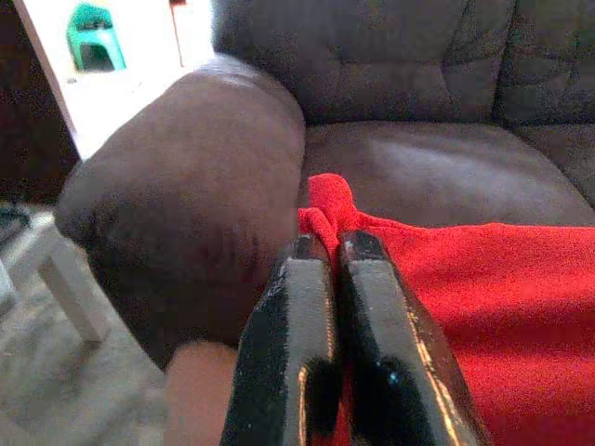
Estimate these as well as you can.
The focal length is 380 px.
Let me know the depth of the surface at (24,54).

98.7 cm or so.

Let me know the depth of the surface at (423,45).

80.4 cm or so.

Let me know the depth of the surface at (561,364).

9.1 cm or so.

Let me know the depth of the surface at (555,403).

8.5 cm or so.

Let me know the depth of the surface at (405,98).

82.6 cm or so.

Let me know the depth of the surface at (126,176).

41.5 cm or so.

